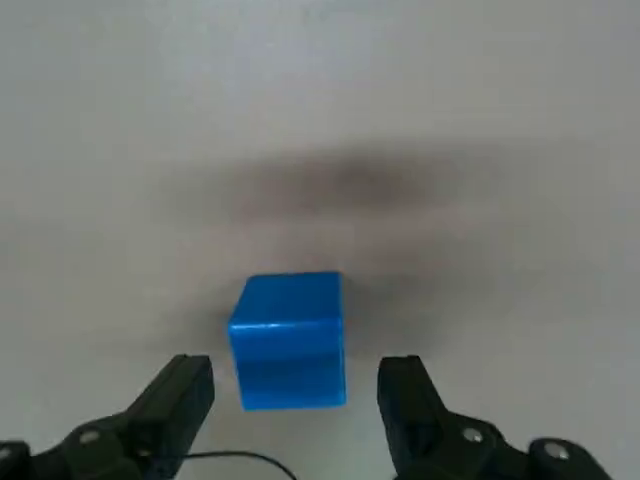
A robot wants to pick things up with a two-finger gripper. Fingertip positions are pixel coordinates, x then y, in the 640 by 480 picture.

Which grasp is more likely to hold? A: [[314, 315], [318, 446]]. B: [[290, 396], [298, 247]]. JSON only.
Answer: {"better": "B", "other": "finger_hits_object"}

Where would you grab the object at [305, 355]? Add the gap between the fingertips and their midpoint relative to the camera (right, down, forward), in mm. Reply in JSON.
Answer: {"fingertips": [[225, 330], [364, 327]], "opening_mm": 71, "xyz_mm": [-14, 43, 197]}

